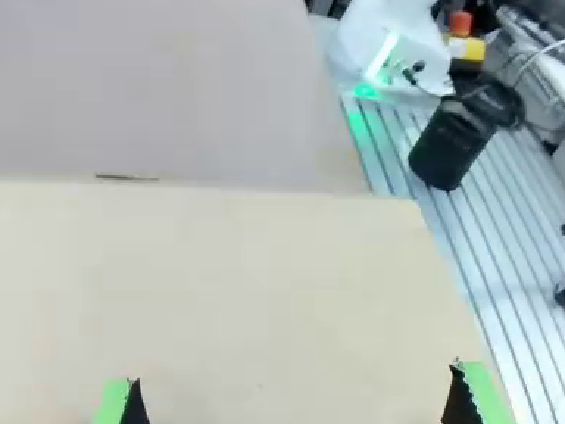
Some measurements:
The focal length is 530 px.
Query: Is it the spot at (56,283) or the spot at (75,414) that's closer to the camera?
Result: the spot at (75,414)
Query: Is it the spot at (365,55) or the spot at (181,367) that's closer to the camera?
Result: the spot at (181,367)
Query: Is it the spot at (37,287) or the spot at (411,253) that's closer to the camera?
Result: the spot at (37,287)
Query: Depth estimate for the spot at (436,174), please. Round it.
Result: 68 cm
Query: Can you estimate how far the spot at (411,253) is from the spot at (181,367)? Round it.
Result: 12 cm
Query: Please determine how far apart the spot at (436,174) and the spot at (37,287) are. Round it.
Result: 59 cm
Query: what's the real distance the spot at (75,414) to the spot at (365,55)
Round it.
Result: 73 cm
